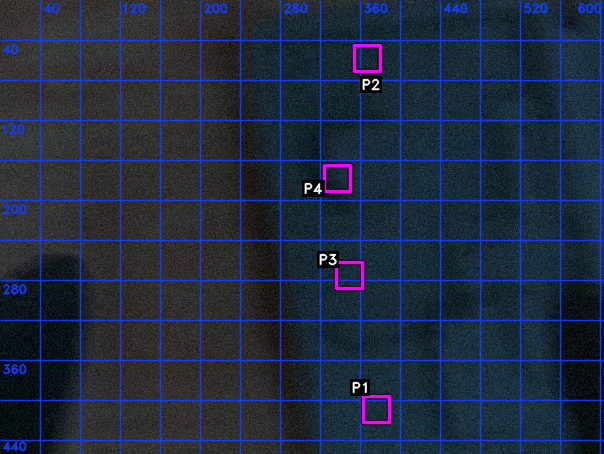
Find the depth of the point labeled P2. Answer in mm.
The point labeled P2 is at a depth of 336mm.
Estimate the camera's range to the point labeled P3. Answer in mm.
The distance from the camera to the point labeled P3 is 332mm.
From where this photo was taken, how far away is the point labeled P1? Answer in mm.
From the viewpoint of this photo, the point labeled P1 is 328mm away.
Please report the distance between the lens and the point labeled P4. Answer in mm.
The point labeled P4 has a depth from the camera of 321mm.
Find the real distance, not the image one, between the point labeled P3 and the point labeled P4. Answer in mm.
From the point labeled P3 to the point labeled P4 it is 37mm.
